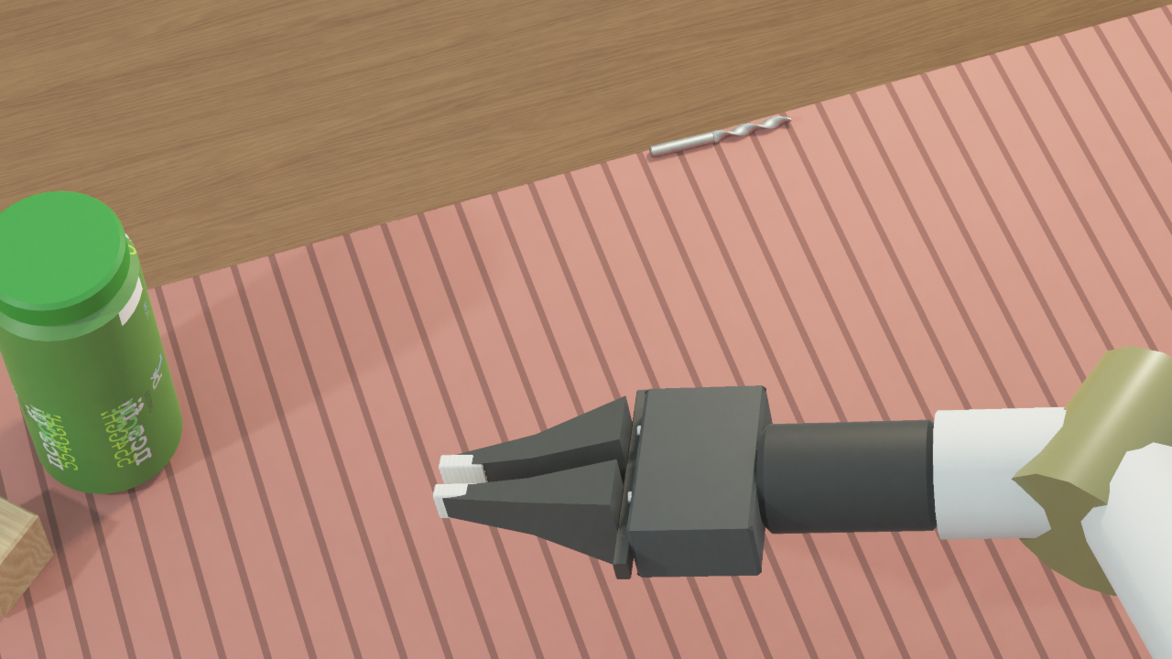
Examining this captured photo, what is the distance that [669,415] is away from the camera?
1109mm

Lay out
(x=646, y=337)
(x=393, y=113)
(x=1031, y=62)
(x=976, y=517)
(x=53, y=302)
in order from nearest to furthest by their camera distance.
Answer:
1. (x=976, y=517)
2. (x=53, y=302)
3. (x=646, y=337)
4. (x=1031, y=62)
5. (x=393, y=113)

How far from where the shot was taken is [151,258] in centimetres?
230.3

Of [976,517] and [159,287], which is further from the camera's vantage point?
[159,287]

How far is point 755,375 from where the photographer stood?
4.197ft

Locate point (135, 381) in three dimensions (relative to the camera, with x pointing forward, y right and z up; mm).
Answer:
(1195, -193, -22)

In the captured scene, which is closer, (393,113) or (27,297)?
(27,297)

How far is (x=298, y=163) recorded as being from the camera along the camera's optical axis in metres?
2.355

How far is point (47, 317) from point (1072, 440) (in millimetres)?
416

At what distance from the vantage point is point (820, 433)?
1.080 meters

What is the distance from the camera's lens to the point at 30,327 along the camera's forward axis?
1149 mm

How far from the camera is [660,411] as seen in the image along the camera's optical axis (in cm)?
111.1

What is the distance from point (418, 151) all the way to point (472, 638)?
3.907ft

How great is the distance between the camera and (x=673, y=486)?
1083 mm

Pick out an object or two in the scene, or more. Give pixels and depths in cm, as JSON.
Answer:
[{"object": "jar", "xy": [84, 344], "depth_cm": 115.5}]

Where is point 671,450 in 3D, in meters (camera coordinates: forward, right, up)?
(1.096, 0.034, -0.048)

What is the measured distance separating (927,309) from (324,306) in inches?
11.12

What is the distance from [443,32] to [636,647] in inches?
51.33
